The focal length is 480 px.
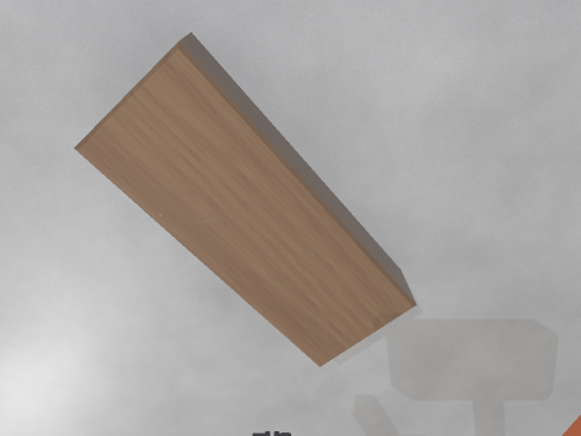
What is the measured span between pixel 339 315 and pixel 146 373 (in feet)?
0.387

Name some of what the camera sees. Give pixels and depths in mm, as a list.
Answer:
- block (246, 203): 176 mm

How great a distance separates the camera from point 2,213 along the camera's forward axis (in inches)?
8.15

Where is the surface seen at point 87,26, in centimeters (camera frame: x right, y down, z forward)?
(-7.4, -6.9, 17.6)

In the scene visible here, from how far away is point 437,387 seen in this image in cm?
26.4

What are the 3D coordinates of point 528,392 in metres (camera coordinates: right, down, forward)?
(0.134, 0.099, 0.269)

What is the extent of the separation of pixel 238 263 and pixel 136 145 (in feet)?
0.191

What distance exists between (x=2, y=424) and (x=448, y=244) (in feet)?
0.863

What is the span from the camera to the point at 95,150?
165 mm

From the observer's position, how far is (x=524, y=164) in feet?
0.681

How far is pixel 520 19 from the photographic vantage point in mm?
182

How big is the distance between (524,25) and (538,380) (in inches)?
7.43

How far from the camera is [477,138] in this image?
20.1 centimetres

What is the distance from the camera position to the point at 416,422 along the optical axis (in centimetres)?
27.6

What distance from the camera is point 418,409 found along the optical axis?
0.890 ft
